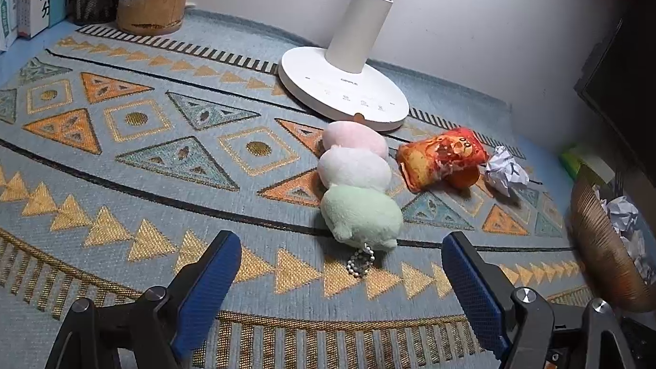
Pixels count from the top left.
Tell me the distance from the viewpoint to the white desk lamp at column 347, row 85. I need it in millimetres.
312 mm.
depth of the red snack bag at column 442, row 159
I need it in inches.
10 in.
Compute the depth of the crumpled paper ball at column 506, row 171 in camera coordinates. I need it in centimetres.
29 cm.
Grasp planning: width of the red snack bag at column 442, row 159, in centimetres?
4 cm.
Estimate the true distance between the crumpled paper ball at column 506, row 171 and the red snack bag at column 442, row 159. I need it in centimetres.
11 cm.
